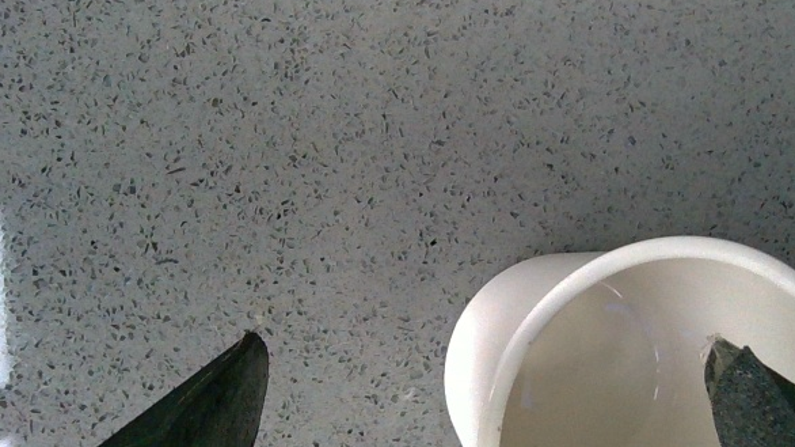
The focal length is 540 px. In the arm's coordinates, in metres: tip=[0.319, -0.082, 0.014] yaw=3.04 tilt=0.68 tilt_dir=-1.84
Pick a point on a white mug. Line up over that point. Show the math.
White mug: at (579, 409)
Spot straight below the gripper: (419, 336)
Offset right in the image: about 0.060 m
Offset up in the image: about -0.026 m
Image right, in the arm's axes = (cos(yaw), sin(yaw)) = (cos(3.04), sin(3.04)) = (-0.995, 0.101)
Image up, in the arm's axes = (-sin(yaw), cos(yaw)) = (-0.101, -0.995)
Move = offset right * image right + offset up * image up = 0.060 * (-0.995, 0.101) + (-0.026) * (-0.101, -0.995) = (-0.057, 0.032) m
Goal = tip + move = (0.319, -0.082) + (-0.057, 0.032) = (0.262, -0.050) m
Distance to move = sqrt((-0.057)^2 + 0.032^2) = 0.065 m
Lined up before moving (within 0.02 m)? 0.065 >= 0.02, so no
